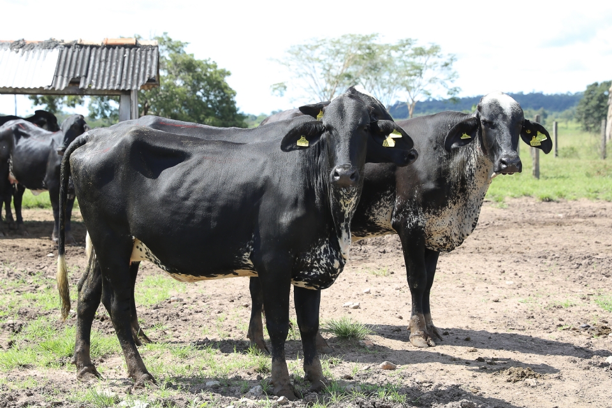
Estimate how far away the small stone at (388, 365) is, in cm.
527.7
